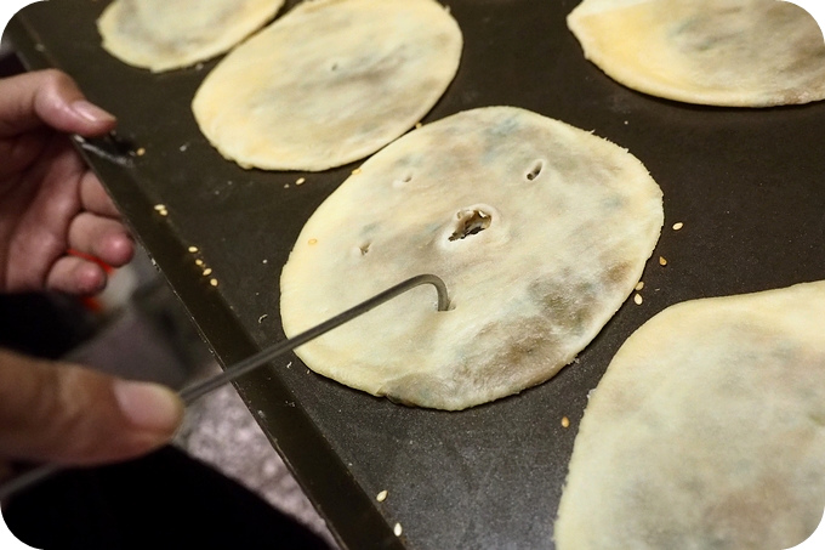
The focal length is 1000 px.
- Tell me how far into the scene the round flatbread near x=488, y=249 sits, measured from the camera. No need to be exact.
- About 30 centimeters from the camera.
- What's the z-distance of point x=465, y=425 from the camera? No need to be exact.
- I'd estimate 27 centimeters.
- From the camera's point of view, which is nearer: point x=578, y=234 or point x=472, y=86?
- Point x=578, y=234 is closer.
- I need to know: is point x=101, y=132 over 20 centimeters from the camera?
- Yes.
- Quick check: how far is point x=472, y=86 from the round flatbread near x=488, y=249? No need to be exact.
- ~9 centimeters
